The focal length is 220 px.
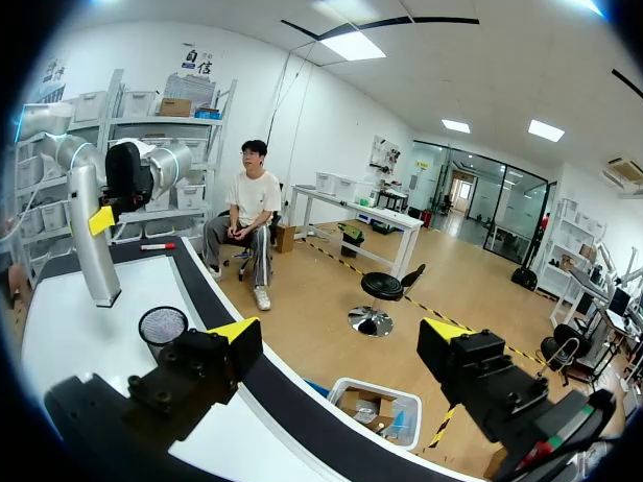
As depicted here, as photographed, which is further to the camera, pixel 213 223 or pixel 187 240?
pixel 213 223

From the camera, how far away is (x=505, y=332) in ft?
5.04

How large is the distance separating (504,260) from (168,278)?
239.95 inches

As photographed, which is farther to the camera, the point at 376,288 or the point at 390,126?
the point at 390,126

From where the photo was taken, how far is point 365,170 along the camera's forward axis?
4448mm

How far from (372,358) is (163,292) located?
1.31 metres

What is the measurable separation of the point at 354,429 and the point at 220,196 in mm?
2682

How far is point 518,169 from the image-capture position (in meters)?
3.87

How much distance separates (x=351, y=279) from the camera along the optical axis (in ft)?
7.65

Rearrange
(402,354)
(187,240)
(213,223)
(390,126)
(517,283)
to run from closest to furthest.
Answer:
1. (187,240)
2. (402,354)
3. (213,223)
4. (517,283)
5. (390,126)

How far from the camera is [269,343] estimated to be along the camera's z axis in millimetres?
1316

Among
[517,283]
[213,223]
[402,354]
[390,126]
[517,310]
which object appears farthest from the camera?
[390,126]

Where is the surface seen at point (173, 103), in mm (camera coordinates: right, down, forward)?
(-1371, -1240, 1368)

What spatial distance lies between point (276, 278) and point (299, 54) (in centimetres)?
303.2

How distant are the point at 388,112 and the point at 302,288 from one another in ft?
14.74

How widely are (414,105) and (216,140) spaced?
382.8 centimetres

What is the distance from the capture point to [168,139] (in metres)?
1.34

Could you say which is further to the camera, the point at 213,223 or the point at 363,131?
the point at 363,131

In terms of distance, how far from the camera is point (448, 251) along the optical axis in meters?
3.84

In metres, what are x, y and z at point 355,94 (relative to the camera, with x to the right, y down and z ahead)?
(0.589, -2.737, 3.407)

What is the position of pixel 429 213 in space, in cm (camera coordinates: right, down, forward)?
(285.5, -74.3, 530.7)

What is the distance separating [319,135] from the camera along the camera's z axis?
127.46 inches

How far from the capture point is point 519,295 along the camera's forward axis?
92.02 inches
